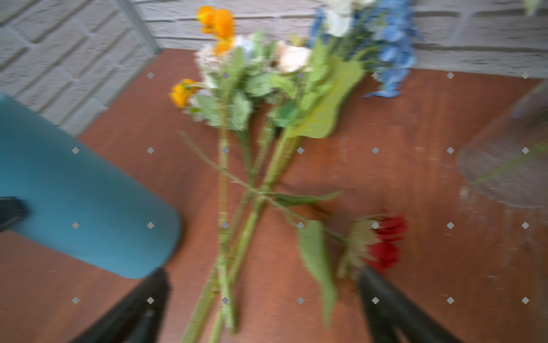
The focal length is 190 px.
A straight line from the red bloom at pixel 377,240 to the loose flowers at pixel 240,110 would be 24.3 cm long.
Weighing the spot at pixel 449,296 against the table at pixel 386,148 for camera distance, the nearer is the spot at pixel 449,296.
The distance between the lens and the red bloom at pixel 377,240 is 16.5 cm.
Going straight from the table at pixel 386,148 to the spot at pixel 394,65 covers 11.8 cm.
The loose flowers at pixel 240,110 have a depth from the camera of 30.7 cm.
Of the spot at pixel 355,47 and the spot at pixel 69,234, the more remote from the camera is the spot at pixel 355,47.
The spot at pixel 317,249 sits 18.0 cm from the camera.
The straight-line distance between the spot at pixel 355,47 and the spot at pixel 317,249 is 27.9 cm.
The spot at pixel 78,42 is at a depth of 50.4 cm.
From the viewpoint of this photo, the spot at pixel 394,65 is 28.4 cm away.
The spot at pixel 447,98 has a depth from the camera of 28.3 cm.
